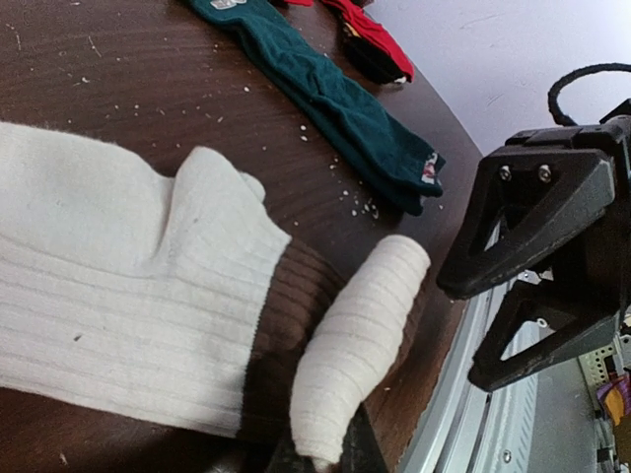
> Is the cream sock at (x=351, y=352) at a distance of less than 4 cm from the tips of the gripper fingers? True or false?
true
